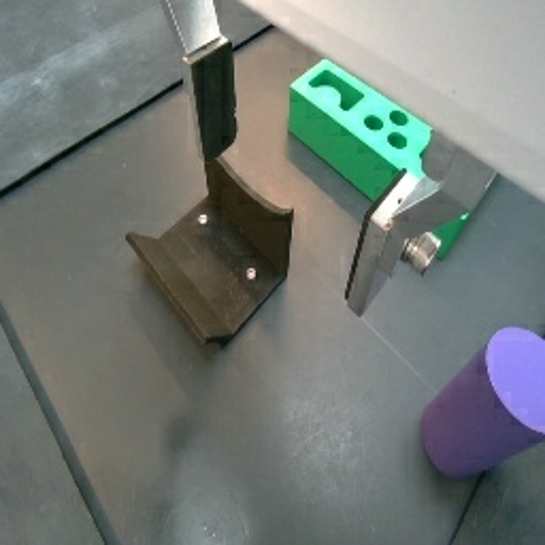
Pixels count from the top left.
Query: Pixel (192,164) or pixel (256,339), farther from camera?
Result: Pixel (192,164).
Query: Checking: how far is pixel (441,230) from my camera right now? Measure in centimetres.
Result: ~33.8 cm.
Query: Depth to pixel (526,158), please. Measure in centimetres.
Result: ~6.4 cm.
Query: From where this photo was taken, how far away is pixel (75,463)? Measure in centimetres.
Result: ~26.4 cm.
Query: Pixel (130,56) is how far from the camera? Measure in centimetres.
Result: ~45.2 cm.
